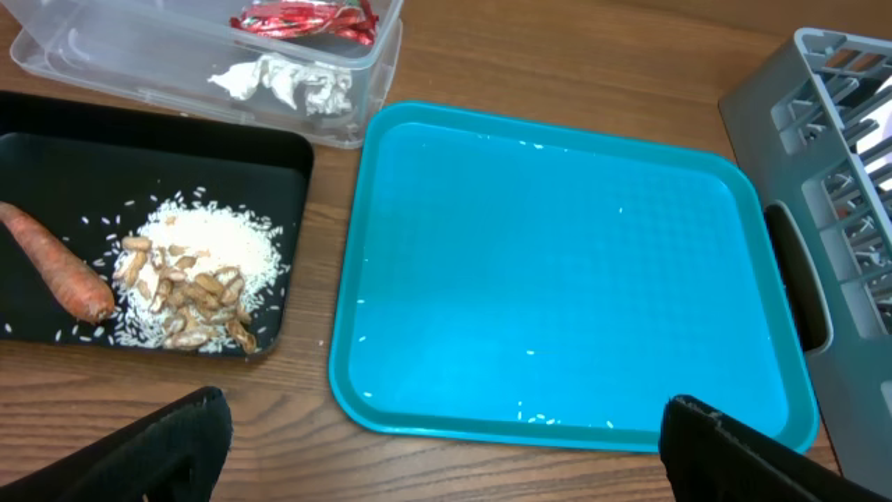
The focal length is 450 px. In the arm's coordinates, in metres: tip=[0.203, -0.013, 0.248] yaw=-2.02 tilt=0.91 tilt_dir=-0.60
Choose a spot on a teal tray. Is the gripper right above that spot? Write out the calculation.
Teal tray: at (562, 294)
Spot straight below the gripper: (373, 449)
Gap right in the picture ≈ 0.154 m
Gap up in the picture ≈ 0.127 m
Picture right, in the arm's axes = (cos(yaw), sin(yaw)) = (cos(-2.02), sin(-2.02)) = (-0.434, -0.901)
Picture up, in the arm's axes = (-sin(yaw), cos(yaw)) = (0.901, -0.434)
Move = gap right · picture right + gap up · picture up = 0.154 · (-0.434, -0.901) + 0.127 · (0.901, -0.434) = (0.048, -0.194) m
Goal = tip + move = (0.203, -0.013) + (0.048, -0.194) = (0.251, -0.207) m
Length of the move = √(0.048² + (-0.194)²) = 0.200 m
Lined up (within 0.02 m)? 0.200 ≥ 0.02, so no
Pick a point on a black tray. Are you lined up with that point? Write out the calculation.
Black tray: at (91, 158)
Spot straight below the gripper: (373, 449)
Gap right in the picture ≈ -0.249 m
Gap up in the picture ≈ 0.215 m
Picture right, in the arm's axes = (cos(yaw), sin(yaw)) = (cos(-2.02), sin(-2.02)) = (-0.434, -0.901)
Picture up, in the arm's axes = (-sin(yaw), cos(yaw)) = (0.901, -0.434)
Move = gap right · picture right + gap up · picture up = -0.249 · (-0.434, -0.901) + 0.215 · (0.901, -0.434) = (0.302, 0.131) m
Goal = tip + move = (0.203, -0.013) + (0.302, 0.131) = (0.505, 0.118) m
Length of the move = √(0.302² + 0.131²) = 0.329 m
Lined up (within 0.02 m)? 0.329 ≥ 0.02, so no
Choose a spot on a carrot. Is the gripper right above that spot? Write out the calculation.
Carrot: at (81, 292)
Spot straight below the gripper: (373, 449)
Gap right in the picture ≈ -0.206 m
Gap up in the picture ≈ 0.093 m
Picture right, in the arm's axes = (cos(yaw), sin(yaw)) = (cos(-2.02), sin(-2.02)) = (-0.434, -0.901)
Picture up, in the arm's axes = (-sin(yaw), cos(yaw)) = (0.901, -0.434)
Move = gap right · picture right + gap up · picture up = -0.206 · (-0.434, -0.901) + 0.093 · (0.901, -0.434) = (0.173, 0.145) m
Goal = tip + move = (0.203, -0.013) + (0.173, 0.145) = (0.376, 0.132) m
Length of the move = √(0.173² + 0.145²) = 0.226 m
Lined up (within 0.02 m)? 0.226 ≥ 0.02, so no
